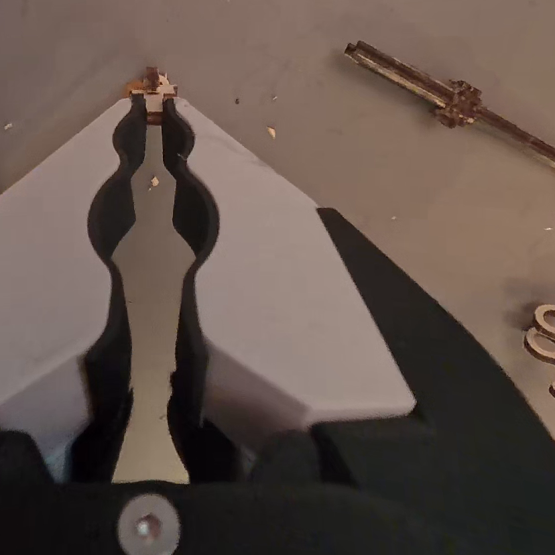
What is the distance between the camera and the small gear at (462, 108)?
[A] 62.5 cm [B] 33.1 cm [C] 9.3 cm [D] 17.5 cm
[D]
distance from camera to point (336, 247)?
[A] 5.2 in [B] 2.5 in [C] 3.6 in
[C]
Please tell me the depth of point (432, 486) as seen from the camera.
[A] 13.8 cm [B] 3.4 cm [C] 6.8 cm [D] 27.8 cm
[C]
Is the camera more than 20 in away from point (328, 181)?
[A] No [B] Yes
[A]
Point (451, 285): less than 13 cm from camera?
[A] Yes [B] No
[B]
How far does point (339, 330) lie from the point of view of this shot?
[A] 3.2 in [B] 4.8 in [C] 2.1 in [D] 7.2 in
[A]
